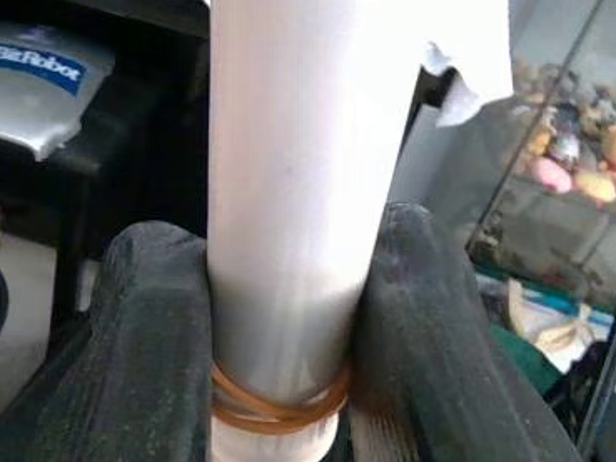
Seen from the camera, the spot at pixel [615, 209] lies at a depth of 1228 mm.
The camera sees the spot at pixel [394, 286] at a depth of 85 mm.
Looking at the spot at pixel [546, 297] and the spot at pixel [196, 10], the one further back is the spot at pixel [546, 297].
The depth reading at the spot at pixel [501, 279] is 1235 mm.
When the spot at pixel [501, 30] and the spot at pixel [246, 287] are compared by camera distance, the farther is the spot at pixel [501, 30].
